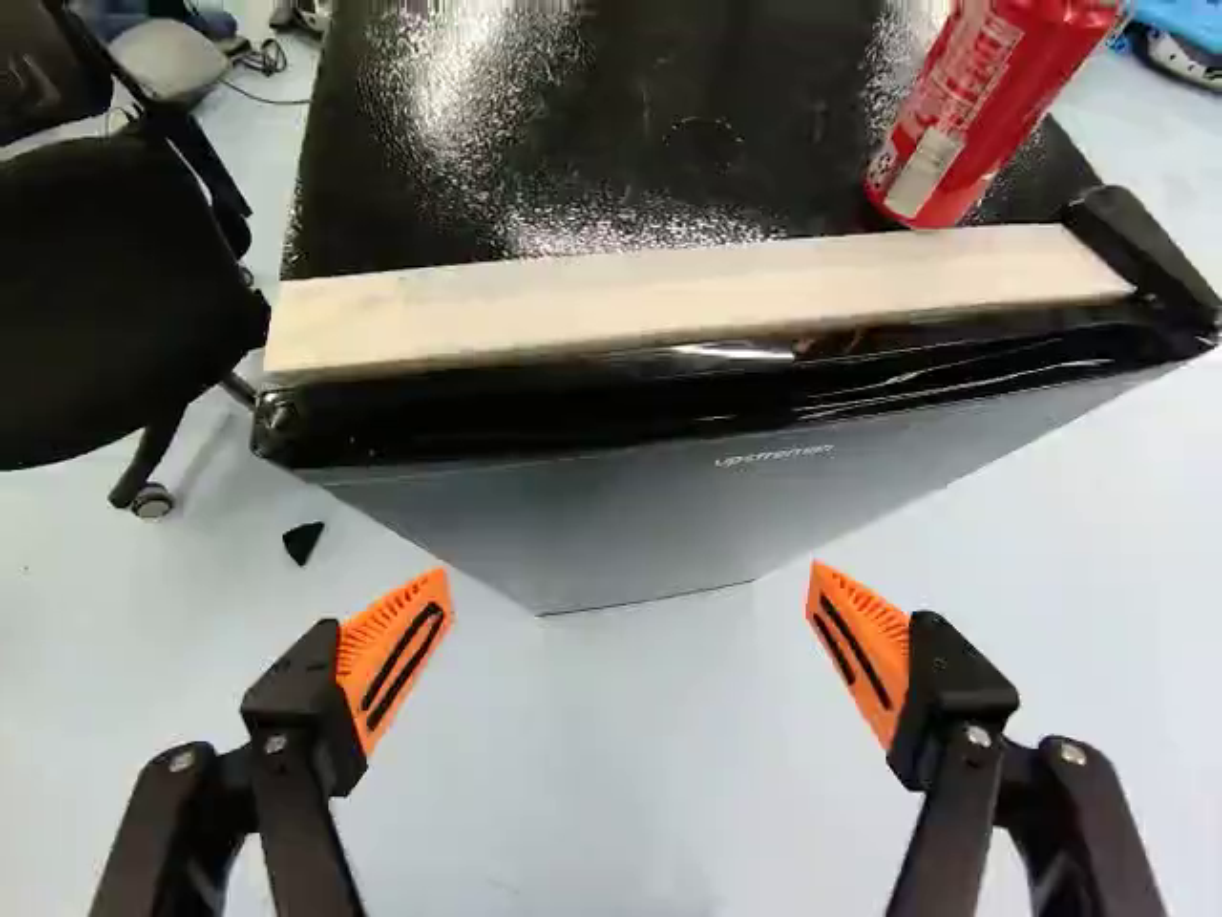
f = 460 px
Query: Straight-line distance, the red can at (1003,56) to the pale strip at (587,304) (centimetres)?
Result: 18.5 centimetres
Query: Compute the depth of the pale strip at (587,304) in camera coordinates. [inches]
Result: 8.1 inches
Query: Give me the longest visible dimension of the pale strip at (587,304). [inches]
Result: 16.3 inches
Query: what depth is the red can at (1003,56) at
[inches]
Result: 6.5 inches
